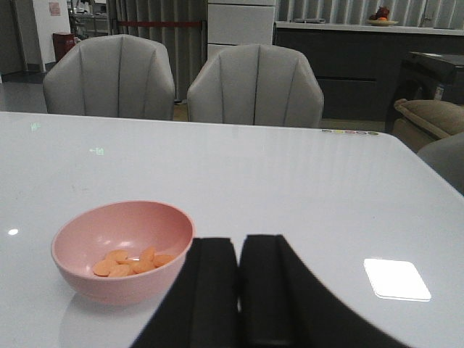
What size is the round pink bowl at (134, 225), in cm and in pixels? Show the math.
Physical size ≈ 12.9 cm
Edges: (63, 276), (193, 224)
Size in pixels = sqrt((193 - 63)^2 + (276 - 224)^2) = 140 px
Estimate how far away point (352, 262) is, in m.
0.419
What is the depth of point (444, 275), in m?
0.401
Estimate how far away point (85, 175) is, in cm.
61.0
